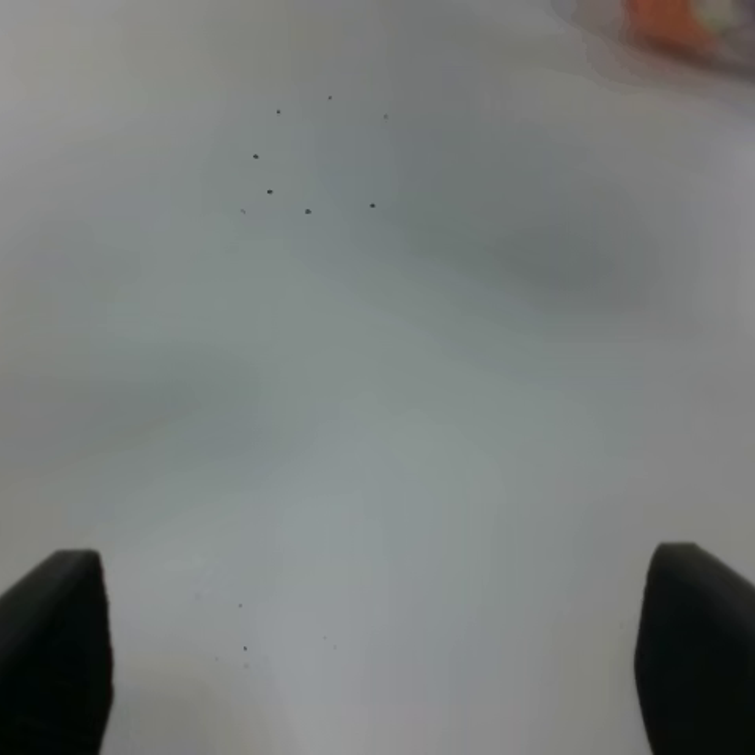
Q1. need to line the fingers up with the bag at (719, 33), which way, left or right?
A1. Right.

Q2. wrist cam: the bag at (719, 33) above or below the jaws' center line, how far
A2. Up by 0.052 m.

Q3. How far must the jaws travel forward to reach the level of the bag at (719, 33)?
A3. 0.332 m.

